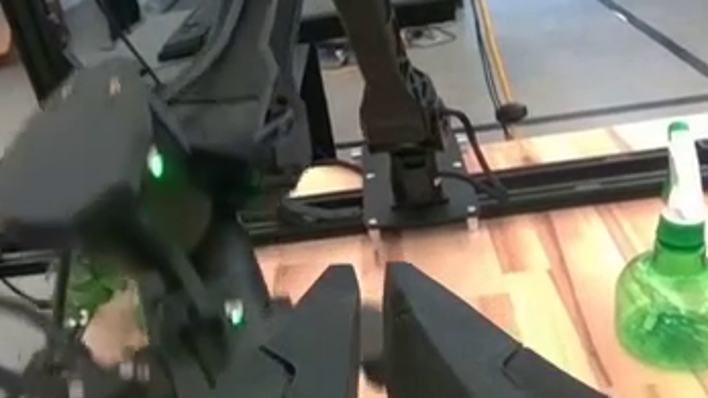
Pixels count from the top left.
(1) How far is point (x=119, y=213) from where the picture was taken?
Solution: Depth: 22.5 centimetres.
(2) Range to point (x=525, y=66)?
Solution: It's roughly 339.2 centimetres from the lens.
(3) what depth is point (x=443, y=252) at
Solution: Roughly 70.0 centimetres.
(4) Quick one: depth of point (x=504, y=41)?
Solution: Maybe 376.1 centimetres.
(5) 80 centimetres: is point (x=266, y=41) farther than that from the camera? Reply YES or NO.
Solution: NO
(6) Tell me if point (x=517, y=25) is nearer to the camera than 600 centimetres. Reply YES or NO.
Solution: YES
